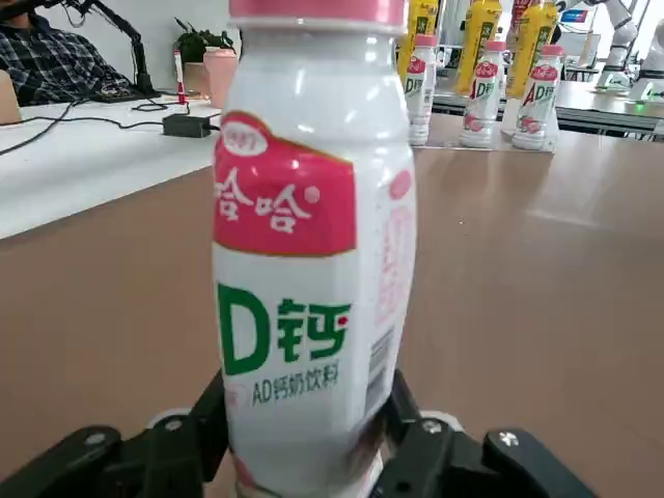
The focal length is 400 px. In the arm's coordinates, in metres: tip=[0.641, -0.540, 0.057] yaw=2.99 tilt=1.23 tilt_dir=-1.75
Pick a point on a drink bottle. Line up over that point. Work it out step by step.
Drink bottle: pixel (312, 260)
Where the gripper would land: (309, 478)
Offset right in the picture ≈ 0.001 m
Offset up in the picture ≈ -0.044 m (measured parallel to the ground, though from here the point appears above the landing spot)
Picture right, in the arm's axes = (cos(yaw), sin(yaw)) = (cos(2.99), sin(2.99)) = (-0.989, 0.151)
Picture up, in the arm's axes = (-sin(yaw), cos(yaw)) = (-0.151, -0.989)
Move = offset right * picture right + offset up * picture up = 0.001 * (-0.989, 0.151) + (-0.044) * (-0.151, -0.989) = (0.006, 0.044) m
New position = tip + move = (0.641, -0.540) + (0.006, 0.044) = (0.647, -0.496) m
Length of the move = sqrt(0.006^2 + 0.044^2) = 0.044 m
Lined up before moving (within 0.02 m)? 0.044 >= 0.02, so no
